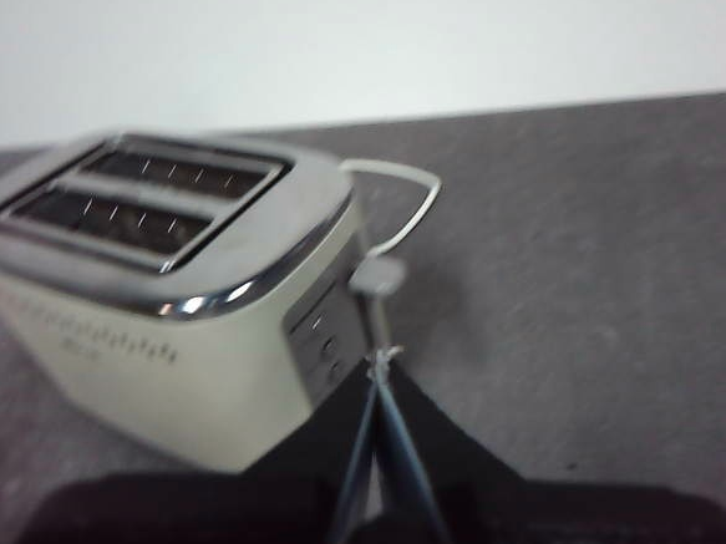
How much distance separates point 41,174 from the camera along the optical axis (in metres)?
0.383

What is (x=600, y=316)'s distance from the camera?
450mm

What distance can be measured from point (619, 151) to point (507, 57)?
0.196 meters

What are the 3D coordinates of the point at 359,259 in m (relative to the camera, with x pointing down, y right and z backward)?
(-0.008, -0.002, -0.338)

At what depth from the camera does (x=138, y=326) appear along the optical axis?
277 millimetres

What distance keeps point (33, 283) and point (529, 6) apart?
62.0 cm

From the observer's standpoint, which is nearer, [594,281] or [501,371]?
[501,371]

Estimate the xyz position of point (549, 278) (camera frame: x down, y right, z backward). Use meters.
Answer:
(0.006, 0.166, -0.494)

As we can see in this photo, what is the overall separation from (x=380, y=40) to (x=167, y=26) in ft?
0.941

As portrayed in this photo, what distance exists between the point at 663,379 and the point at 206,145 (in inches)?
14.15

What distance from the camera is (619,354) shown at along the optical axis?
419mm

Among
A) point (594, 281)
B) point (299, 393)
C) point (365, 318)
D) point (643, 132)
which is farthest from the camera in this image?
point (643, 132)

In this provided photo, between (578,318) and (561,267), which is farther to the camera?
(561,267)

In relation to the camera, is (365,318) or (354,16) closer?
(365,318)

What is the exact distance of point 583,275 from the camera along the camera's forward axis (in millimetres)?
488

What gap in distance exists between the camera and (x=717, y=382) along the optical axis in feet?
1.269

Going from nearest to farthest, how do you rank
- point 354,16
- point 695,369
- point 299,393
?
point 299,393 → point 695,369 → point 354,16

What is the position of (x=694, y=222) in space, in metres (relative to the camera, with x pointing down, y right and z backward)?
(-0.047, 0.312, -0.518)

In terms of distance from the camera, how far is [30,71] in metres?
0.836

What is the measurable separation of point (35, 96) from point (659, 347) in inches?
35.49

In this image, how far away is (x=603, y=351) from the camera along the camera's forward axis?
423 millimetres

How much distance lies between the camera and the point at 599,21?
26.36 inches

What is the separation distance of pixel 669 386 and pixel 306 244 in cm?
28.1
